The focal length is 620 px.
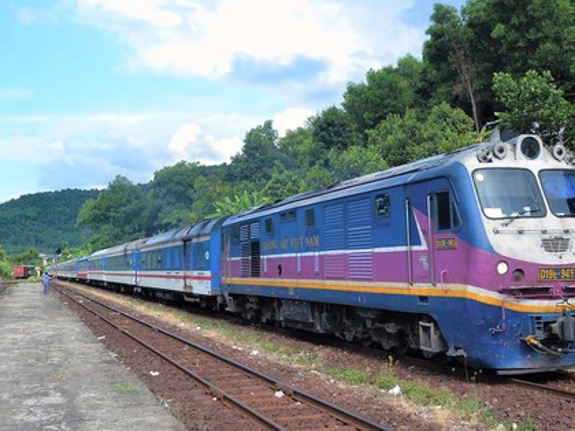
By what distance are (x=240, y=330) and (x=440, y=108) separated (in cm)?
2675

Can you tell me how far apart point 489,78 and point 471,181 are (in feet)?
124

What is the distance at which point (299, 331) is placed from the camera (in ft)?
53.6

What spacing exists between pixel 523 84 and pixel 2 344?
20391 millimetres

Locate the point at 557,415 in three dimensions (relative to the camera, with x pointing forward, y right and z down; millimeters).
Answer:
(6968, 3056, 2260)

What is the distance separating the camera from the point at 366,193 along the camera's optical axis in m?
10.9

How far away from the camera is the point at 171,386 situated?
985 centimetres

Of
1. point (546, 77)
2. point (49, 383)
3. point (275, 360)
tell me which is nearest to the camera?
point (49, 383)

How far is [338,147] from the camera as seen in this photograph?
2475 inches

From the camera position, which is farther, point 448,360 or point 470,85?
point 470,85

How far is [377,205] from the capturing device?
10.5m

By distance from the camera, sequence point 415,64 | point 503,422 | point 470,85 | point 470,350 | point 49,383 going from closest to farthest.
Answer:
point 503,422, point 470,350, point 49,383, point 470,85, point 415,64

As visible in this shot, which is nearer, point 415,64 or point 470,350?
point 470,350

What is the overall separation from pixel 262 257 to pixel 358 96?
50044mm

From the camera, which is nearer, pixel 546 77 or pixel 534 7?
pixel 546 77

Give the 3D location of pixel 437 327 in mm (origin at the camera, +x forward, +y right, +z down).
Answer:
(9178, 2219, 1662)

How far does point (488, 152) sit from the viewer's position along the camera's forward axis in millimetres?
8776

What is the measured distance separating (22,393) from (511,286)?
728 centimetres

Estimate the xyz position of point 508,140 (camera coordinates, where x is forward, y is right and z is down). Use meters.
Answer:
(9.61, 3.44, -1.17)

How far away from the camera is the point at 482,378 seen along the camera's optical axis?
361 inches

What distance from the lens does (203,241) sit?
21.7 m

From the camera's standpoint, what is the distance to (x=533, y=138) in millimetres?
9065

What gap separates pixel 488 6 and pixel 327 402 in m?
38.5
